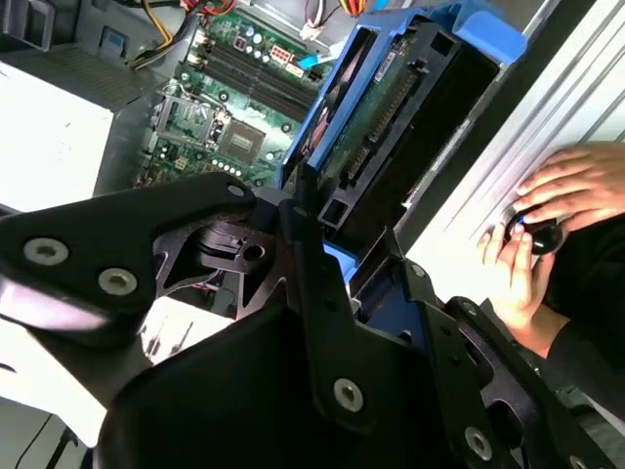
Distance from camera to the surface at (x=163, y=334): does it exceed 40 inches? No
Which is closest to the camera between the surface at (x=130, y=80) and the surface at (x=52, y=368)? surface at (x=52, y=368)
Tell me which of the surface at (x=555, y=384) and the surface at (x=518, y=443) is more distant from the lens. surface at (x=555, y=384)
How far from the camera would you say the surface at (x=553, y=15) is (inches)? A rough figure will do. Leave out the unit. 10
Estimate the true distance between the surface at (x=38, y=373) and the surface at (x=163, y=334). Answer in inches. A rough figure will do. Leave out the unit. 23
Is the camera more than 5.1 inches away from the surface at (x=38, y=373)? No
